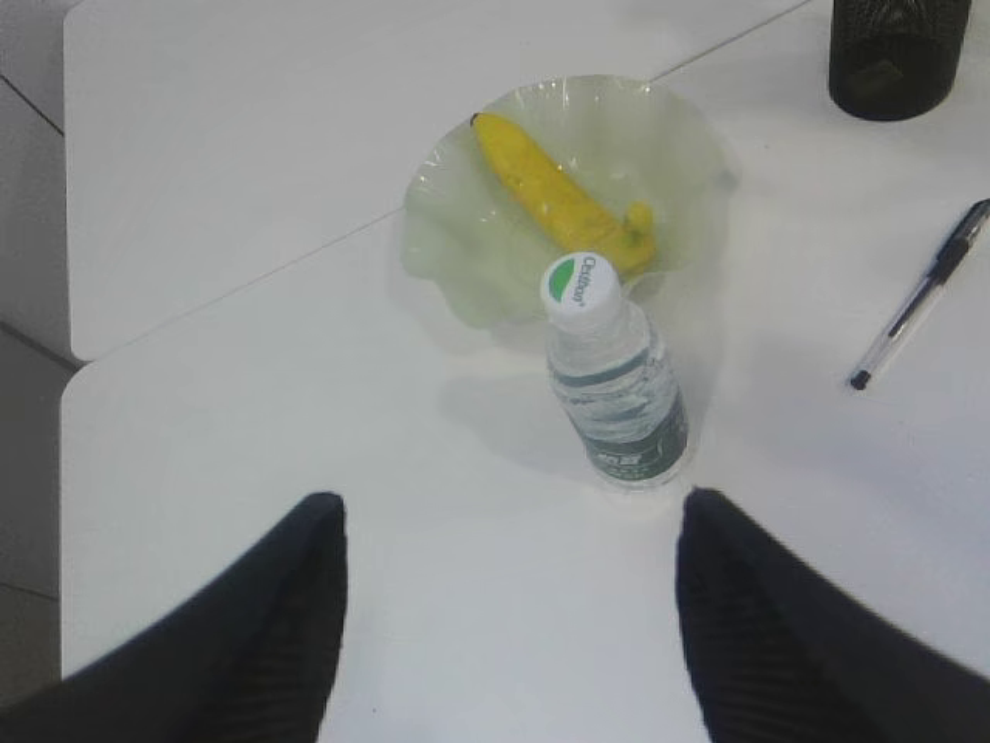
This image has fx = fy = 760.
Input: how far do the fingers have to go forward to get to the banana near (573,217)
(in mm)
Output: 402 millimeters
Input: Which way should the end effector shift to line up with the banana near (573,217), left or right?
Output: Right
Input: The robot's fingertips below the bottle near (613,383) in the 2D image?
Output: Yes
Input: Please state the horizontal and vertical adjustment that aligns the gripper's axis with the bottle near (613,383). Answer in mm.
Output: 48 millimeters to the right / 64 millimeters down
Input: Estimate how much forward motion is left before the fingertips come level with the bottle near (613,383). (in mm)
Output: 210 millimeters
